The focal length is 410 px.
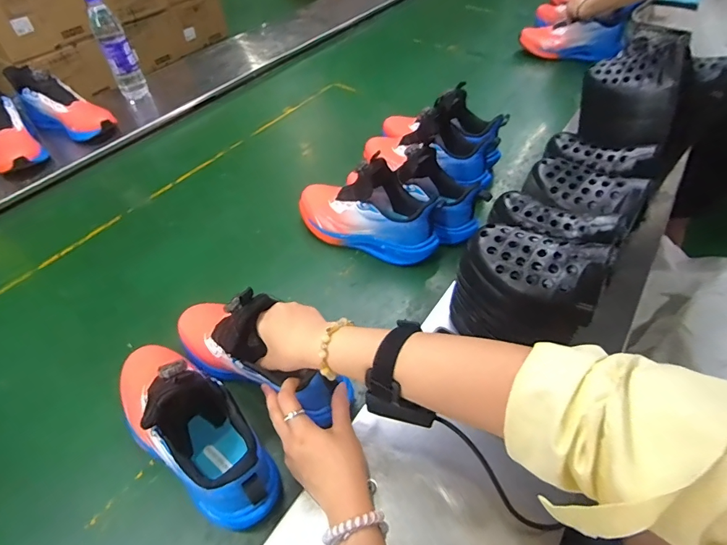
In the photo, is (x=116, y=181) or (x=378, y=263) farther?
(x=116, y=181)

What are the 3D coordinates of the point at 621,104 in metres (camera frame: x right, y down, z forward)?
(0.399, -0.260, 0.633)

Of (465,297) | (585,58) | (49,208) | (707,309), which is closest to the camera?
(465,297)

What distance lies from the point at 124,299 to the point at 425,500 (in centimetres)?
55.1

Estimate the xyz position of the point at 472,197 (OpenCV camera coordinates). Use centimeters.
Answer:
(17.4, -12.0, 65.4)

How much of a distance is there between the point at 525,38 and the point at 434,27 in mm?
427

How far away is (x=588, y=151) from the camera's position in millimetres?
622

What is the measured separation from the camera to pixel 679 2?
1088mm

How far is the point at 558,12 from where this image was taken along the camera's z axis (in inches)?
50.80

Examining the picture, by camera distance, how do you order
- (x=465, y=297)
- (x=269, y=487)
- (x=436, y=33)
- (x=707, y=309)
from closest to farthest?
(x=269, y=487) → (x=465, y=297) → (x=707, y=309) → (x=436, y=33)

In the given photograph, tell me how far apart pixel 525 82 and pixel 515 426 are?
1238mm

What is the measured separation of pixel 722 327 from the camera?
736 mm

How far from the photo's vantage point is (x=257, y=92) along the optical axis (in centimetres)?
109.4

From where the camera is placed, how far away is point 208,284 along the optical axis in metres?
0.683

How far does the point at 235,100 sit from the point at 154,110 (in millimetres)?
238

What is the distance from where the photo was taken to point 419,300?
0.642 m

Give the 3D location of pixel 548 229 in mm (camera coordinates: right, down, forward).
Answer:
(219, -51, 486)

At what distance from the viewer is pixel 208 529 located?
17.57 inches

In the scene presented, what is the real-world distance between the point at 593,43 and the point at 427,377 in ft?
4.307

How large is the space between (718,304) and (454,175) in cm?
53.7

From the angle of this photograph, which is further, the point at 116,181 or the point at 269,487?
the point at 116,181

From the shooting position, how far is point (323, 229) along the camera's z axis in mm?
709

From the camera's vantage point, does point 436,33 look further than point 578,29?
Yes
